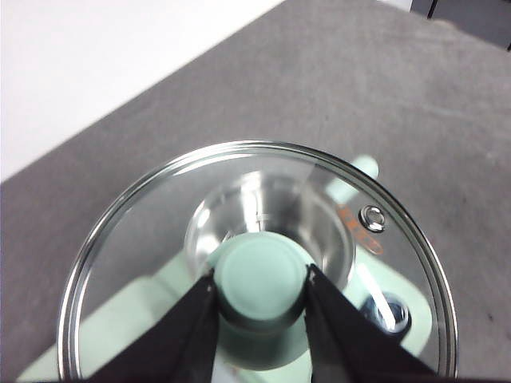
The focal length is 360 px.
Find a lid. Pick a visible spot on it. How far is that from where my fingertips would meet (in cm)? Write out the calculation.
Where the fingertips would meet: at (264, 278), depth: about 12.3 cm
Lid: at (354, 241), depth: about 17.4 cm
Ahead = object depth - fingertip depth = 17.4 - 12.3 = 5.1 cm
Right of the fingertips: about 4.3 cm
Down from the fingertips: about -0.6 cm
Distance = sqrt(ahead^2 + right^2 + down^2) = sqrt(5.1^2 + 4.3^2 + (-0.6)^2) = 6.7 cm
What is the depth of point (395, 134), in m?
0.590
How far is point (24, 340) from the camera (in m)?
0.421
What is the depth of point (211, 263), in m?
0.123
